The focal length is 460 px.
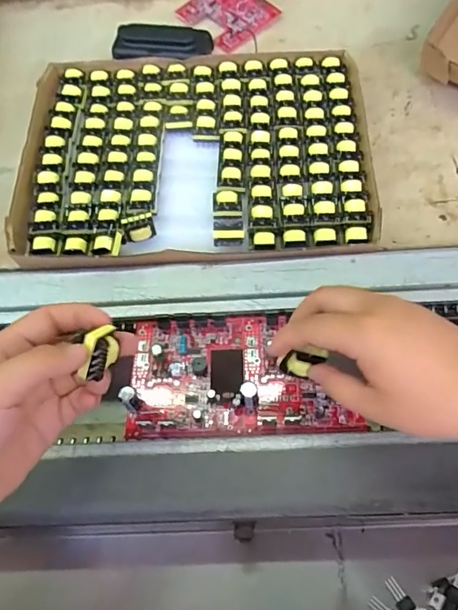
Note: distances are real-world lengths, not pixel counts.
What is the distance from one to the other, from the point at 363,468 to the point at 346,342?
101mm

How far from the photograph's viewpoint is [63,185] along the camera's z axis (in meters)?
0.41

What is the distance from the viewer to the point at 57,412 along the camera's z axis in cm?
26.3

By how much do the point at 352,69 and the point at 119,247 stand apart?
28.6 cm

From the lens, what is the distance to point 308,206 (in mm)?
387

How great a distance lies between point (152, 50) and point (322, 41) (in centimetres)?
18.6

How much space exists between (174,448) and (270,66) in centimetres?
37.2

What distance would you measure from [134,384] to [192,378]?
43 millimetres

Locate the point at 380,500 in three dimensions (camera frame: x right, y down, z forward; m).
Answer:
(0.093, 0.120, 0.278)

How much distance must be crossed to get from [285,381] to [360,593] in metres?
0.15

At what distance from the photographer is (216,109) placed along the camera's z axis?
43.6cm

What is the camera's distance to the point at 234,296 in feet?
1.19

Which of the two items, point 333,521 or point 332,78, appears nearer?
point 333,521

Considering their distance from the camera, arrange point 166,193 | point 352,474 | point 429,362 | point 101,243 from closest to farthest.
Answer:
point 429,362
point 352,474
point 101,243
point 166,193

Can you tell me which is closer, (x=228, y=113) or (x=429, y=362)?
(x=429, y=362)

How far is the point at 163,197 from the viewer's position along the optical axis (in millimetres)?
408

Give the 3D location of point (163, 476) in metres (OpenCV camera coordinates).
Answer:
(-0.043, 0.111, 0.298)

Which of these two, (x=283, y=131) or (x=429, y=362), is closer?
(x=429, y=362)

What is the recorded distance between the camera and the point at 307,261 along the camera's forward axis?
1.193ft

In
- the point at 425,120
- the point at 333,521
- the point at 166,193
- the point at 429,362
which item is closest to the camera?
the point at 429,362

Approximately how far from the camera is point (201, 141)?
0.43 m

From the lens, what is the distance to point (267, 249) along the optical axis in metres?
0.38

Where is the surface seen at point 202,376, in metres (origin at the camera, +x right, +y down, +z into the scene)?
(-0.019, 0.053, 0.340)
